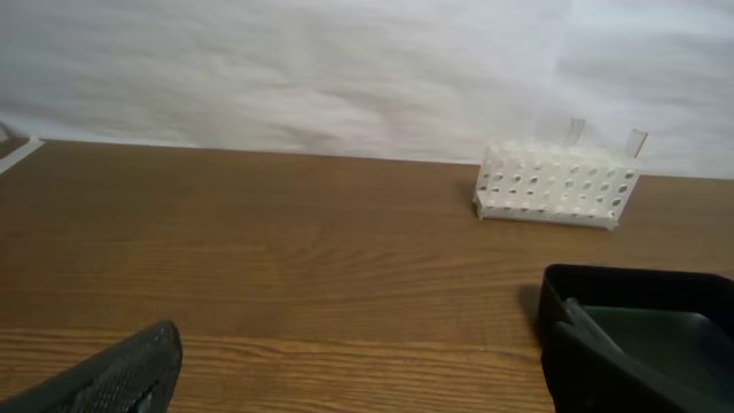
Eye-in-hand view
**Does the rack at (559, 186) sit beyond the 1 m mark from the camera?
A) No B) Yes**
A) No

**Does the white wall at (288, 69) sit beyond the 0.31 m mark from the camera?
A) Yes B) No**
A) Yes

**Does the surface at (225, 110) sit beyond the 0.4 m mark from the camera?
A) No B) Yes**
B) Yes

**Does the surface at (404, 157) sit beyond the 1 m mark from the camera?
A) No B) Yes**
A) No

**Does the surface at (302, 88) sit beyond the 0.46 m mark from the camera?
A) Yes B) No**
A) Yes

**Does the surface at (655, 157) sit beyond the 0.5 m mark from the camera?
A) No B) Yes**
B) Yes

